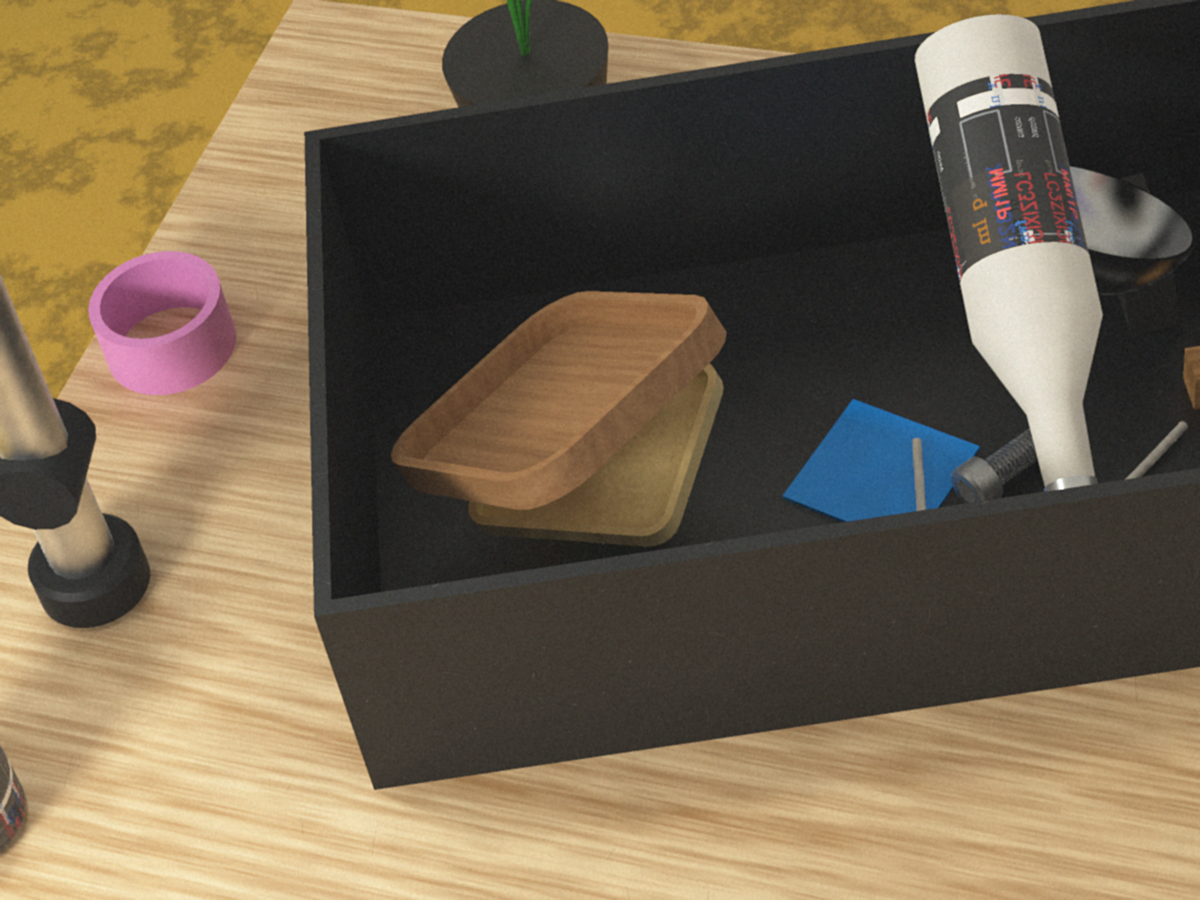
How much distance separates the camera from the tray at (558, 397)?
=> 1.55 m
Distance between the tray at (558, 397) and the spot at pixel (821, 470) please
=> 0.19 m
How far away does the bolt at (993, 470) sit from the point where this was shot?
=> 1.58 m
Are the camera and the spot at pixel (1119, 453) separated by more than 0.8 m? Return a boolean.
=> true
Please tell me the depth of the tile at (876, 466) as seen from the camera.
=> 1.63 m
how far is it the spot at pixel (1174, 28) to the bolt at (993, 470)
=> 0.32 m
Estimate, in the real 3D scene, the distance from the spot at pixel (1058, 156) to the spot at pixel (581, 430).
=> 0.33 m
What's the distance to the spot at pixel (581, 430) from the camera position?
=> 1.44 m
